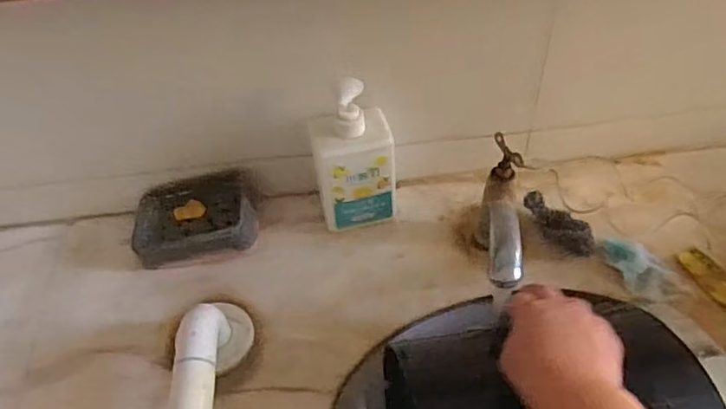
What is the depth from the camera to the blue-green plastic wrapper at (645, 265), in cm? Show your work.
Edge pixels: (601, 239), (673, 300)
Physical size parallel to the image plane ≈ 9.6 cm
Size in the image = sqrt((673 - 601)^2 + (300 - 239)^2) = 94 px
Focal length ≈ 600 px
Depth = focal length * physical size / size in the image = 600 * 9.6 / 94 = 61.3 cm
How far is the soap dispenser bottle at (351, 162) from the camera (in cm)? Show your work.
Edge pixels: (341, 79), (368, 225)
Physical size parallel to the image plane ≈ 15.4 cm
Size in the image = sqrt((368 - 341)^2 + (225 - 79)^2) = 148 px
Depth = focal length * physical size / size in the image = 600 * 15.4 / 148 = 62.4 cm
